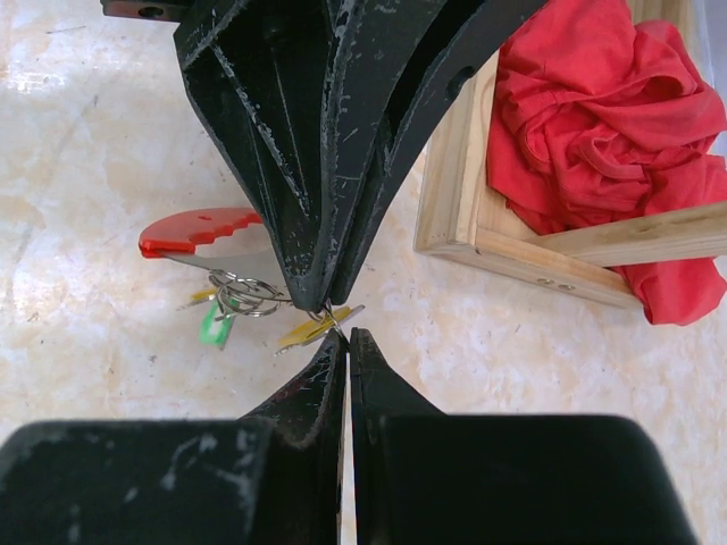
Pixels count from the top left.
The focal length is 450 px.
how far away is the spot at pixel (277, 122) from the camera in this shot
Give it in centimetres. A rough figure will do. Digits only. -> 12
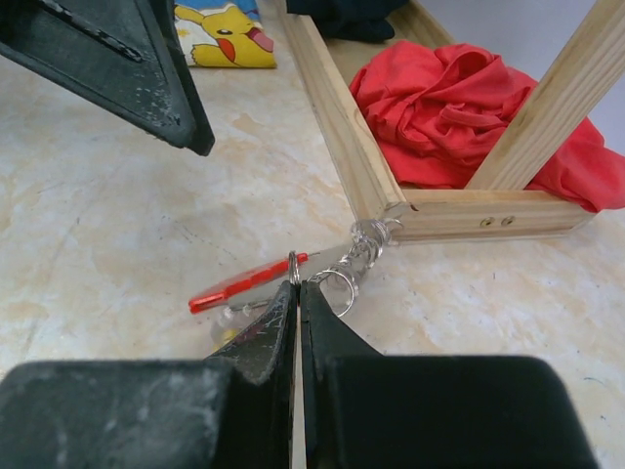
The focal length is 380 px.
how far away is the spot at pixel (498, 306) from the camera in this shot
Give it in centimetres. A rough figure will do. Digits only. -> 31
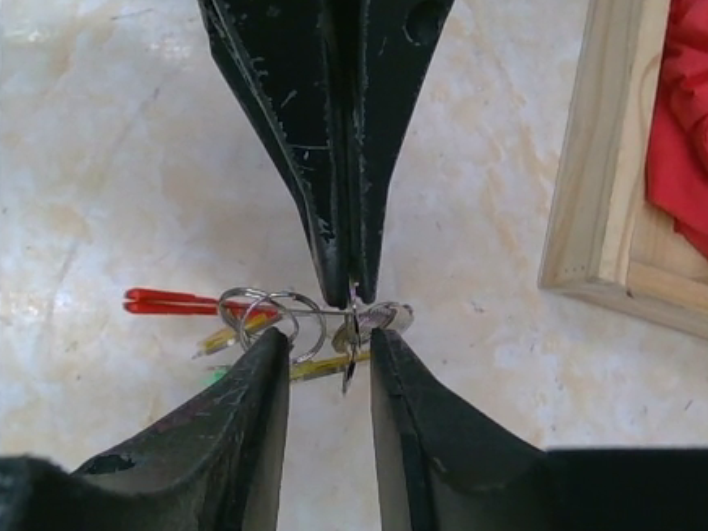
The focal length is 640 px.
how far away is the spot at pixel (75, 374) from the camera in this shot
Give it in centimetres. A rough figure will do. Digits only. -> 28
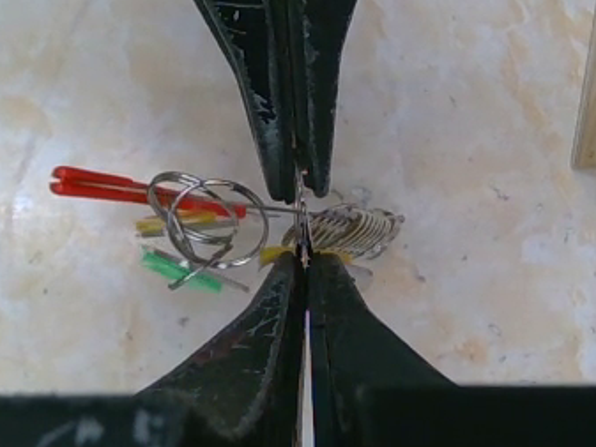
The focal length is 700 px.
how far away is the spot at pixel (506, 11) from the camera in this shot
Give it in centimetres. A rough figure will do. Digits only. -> 31
